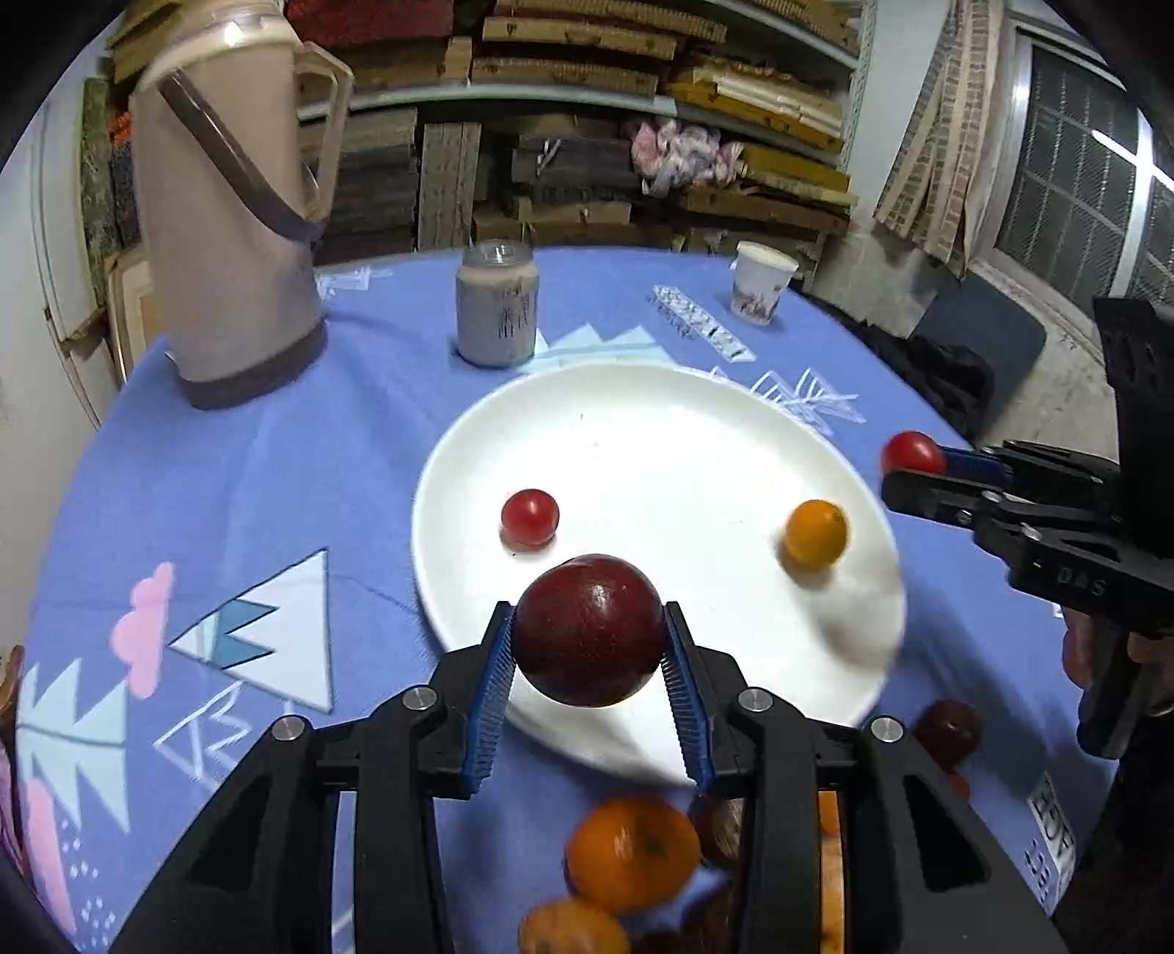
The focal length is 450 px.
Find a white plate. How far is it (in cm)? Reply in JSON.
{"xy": [674, 472], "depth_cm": 27.3}
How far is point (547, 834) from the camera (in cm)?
13.9
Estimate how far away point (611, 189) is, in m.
1.126
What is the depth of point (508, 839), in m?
0.135
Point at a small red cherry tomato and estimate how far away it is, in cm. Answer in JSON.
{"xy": [532, 511], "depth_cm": 20.7}
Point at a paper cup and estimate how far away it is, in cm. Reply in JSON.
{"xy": [764, 269], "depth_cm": 42.2}
